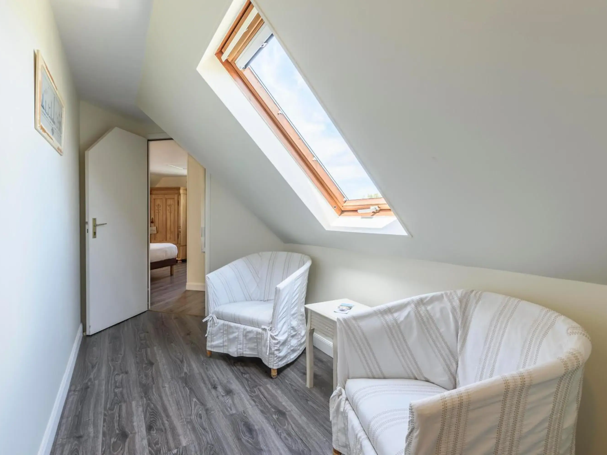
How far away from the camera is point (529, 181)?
3.49 ft

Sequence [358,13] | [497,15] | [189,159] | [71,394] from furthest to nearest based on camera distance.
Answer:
[189,159]
[71,394]
[358,13]
[497,15]

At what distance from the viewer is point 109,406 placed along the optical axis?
193cm

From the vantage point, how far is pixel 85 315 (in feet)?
10.0

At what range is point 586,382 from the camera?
4.16 ft

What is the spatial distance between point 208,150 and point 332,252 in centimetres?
141

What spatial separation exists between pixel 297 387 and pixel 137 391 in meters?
1.05

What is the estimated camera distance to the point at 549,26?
72 centimetres

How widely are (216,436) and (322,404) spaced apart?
2.12 ft

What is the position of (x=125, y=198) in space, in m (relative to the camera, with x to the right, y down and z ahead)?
(-1.89, -0.31, 3.38)

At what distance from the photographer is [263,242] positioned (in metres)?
3.60

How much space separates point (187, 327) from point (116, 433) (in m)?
1.60

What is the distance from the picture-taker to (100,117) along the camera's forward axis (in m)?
3.32

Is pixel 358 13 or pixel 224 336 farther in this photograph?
pixel 224 336

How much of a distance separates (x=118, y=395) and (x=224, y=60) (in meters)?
2.24

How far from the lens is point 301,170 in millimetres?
2325

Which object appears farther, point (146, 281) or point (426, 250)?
point (146, 281)

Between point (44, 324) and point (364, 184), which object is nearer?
point (44, 324)

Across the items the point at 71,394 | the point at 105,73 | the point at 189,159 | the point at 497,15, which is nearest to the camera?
the point at 497,15

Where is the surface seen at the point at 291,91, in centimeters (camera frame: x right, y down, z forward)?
(-8, -84, 199)

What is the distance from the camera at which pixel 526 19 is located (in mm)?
736

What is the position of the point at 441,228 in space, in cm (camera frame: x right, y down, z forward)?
(65, 0, 156)

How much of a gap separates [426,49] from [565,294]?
3.60ft
